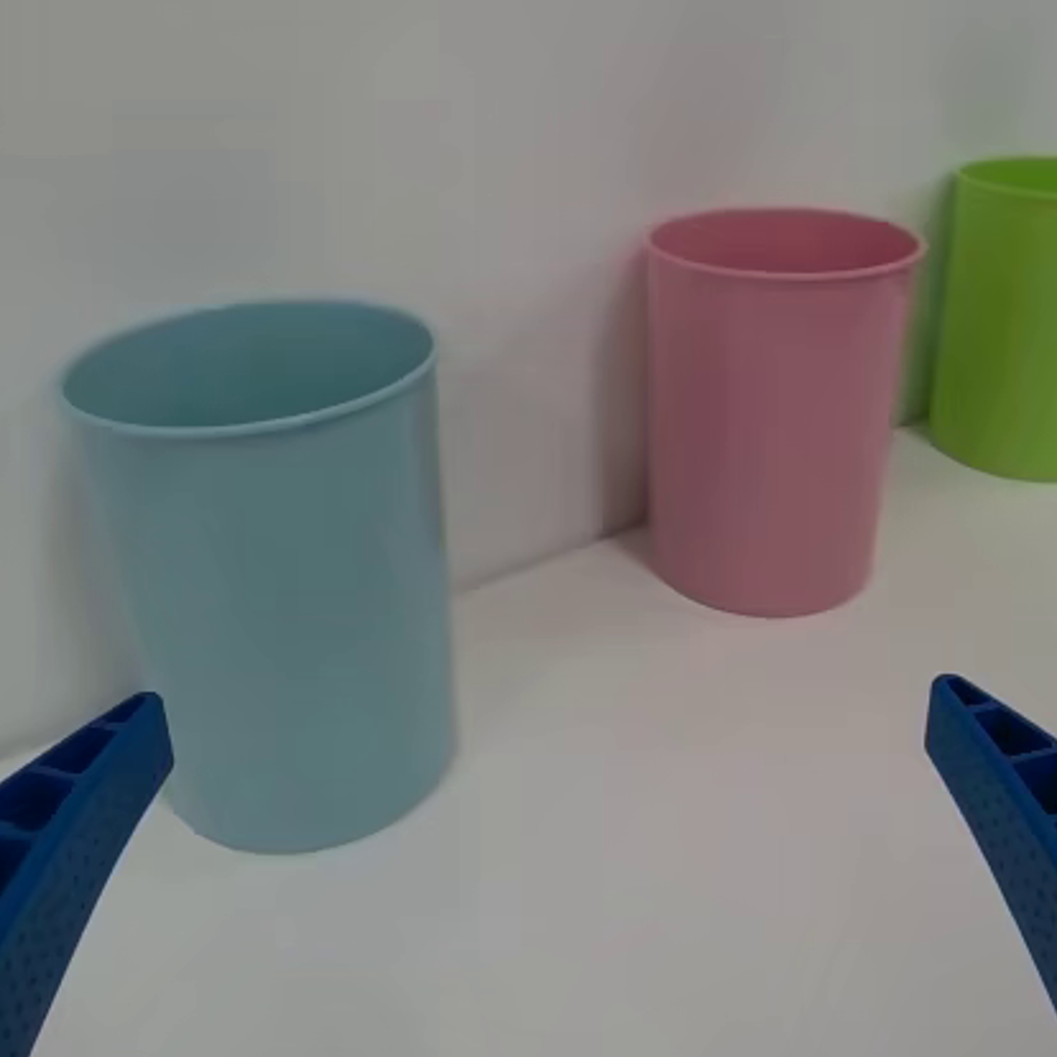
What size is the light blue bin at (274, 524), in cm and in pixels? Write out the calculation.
True size ~ 26.6 cm
Edge pixels: (231, 307), (372, 829)
Size in the image = sqrt((372 - 231)**2 + (829 - 307)**2) = 541 px
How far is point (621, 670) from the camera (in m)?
0.576
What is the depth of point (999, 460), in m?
0.754
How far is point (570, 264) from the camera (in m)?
0.614
